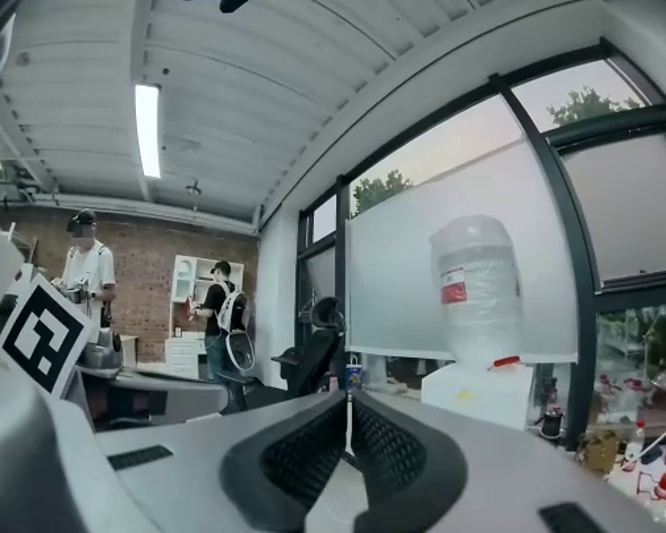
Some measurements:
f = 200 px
From this vantage point, how far off is point (417, 326), in m?
Answer: approximately 1.21 meters
From this vantage point, how far off is point (215, 326), in m?
Answer: approximately 2.11 meters
From this vantage point, how far off is point (180, 238), in m?
Answer: approximately 2.75 meters
From this vantage point, how far off is point (329, 107), in m?
Answer: approximately 1.72 meters
From this vantage point, how far off is point (493, 370), in m?
Answer: approximately 0.40 meters
From this vantage point, how far off is point (240, 143), in m?
Answer: approximately 2.02 meters
Distance of point (474, 162) from the lens, in m?
Answer: approximately 1.04 meters
